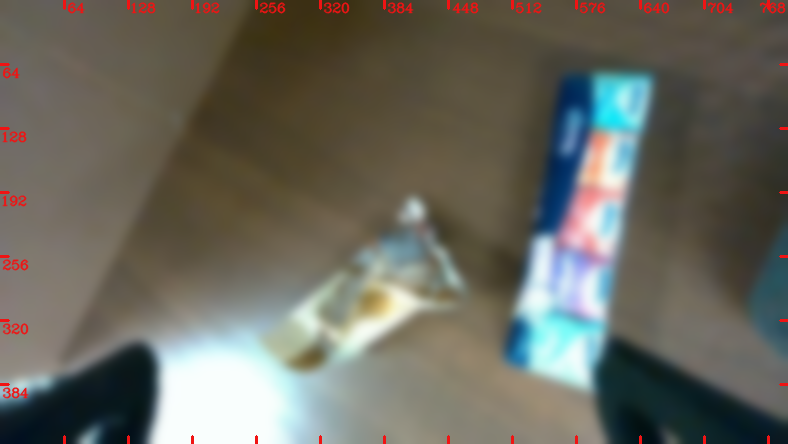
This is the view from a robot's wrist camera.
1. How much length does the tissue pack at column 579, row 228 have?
It's about 0.265 m long.
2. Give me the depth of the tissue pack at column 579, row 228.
0.332 m from the camera.
